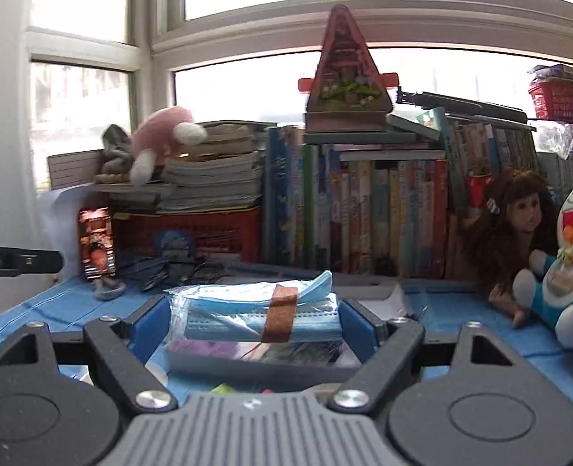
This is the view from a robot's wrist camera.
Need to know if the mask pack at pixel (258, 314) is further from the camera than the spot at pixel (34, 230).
No.

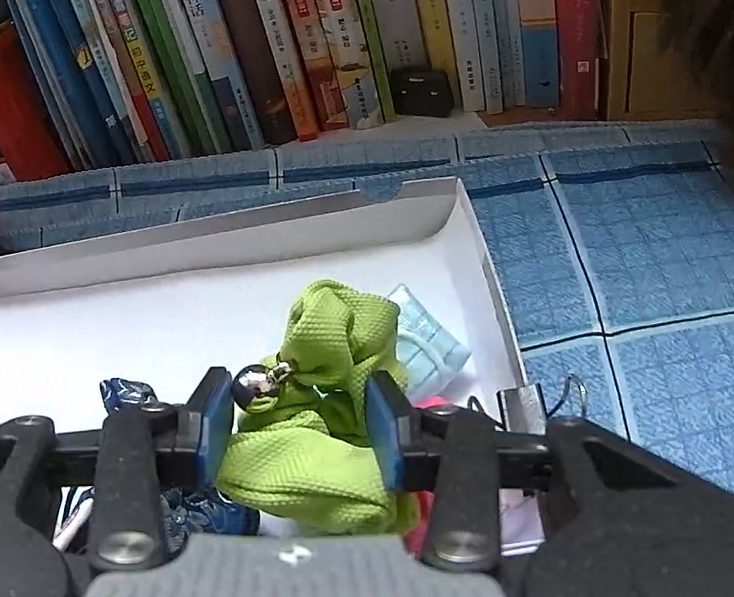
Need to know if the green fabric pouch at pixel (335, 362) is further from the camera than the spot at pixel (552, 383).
No.

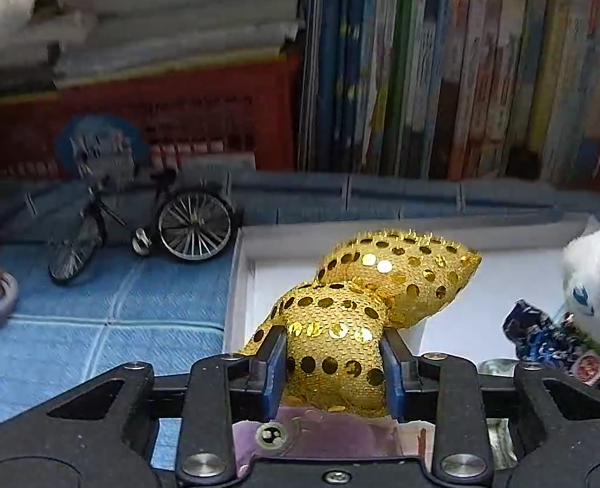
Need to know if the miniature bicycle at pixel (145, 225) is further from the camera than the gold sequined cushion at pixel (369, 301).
Yes.

